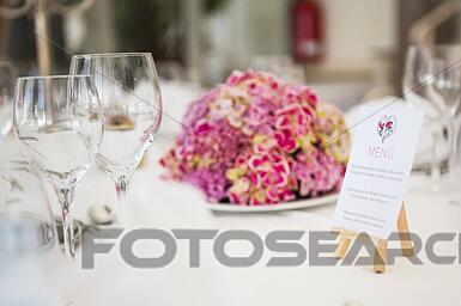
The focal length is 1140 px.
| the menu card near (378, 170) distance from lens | 126.5 cm. |
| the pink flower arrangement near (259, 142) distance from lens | 150.6 cm. |
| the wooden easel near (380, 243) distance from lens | 126.0 cm. |
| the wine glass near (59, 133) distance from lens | 127.5 cm. |
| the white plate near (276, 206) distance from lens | 151.3 cm. |
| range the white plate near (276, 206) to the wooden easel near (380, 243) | 28.0 cm. |
